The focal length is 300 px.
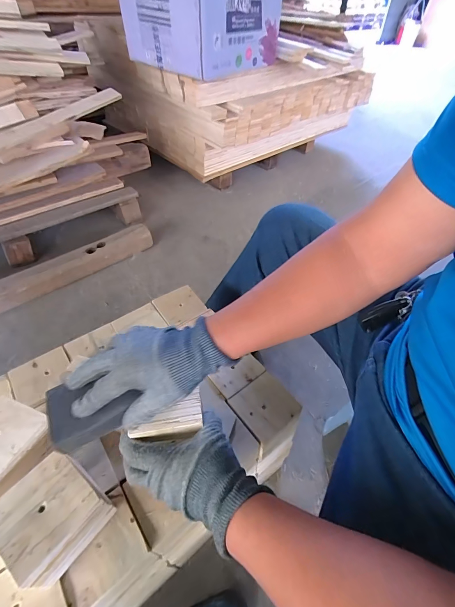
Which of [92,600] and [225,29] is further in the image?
[225,29]

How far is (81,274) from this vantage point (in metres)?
1.12

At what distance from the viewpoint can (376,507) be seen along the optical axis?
0.987 ft

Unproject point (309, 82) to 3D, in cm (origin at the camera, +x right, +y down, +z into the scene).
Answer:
(38.6, -103.8, 130.6)

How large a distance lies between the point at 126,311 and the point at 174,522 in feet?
2.59

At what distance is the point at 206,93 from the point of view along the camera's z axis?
102.7cm

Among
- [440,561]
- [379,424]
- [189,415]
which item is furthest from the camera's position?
[189,415]

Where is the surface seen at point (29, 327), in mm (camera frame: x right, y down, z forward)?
(-629, 72, 994)

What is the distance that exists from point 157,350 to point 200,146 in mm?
1166

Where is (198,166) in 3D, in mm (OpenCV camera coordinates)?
(-131, -634, 1330)

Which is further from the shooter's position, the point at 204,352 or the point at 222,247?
the point at 222,247

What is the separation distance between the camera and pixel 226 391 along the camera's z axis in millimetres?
527

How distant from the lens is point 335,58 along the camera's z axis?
49.40 inches

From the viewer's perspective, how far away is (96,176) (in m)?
1.06

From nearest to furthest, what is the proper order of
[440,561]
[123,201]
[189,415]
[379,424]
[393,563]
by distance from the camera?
1. [393,563]
2. [440,561]
3. [379,424]
4. [189,415]
5. [123,201]

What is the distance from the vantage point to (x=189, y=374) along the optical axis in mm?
340

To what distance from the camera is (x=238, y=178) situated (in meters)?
1.58

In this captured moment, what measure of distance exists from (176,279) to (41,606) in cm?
94.2

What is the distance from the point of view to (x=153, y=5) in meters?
0.86

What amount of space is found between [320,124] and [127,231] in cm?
128.6

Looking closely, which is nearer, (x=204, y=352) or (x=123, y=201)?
(x=204, y=352)

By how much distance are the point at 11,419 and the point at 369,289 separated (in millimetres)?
492

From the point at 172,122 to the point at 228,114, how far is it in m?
0.29
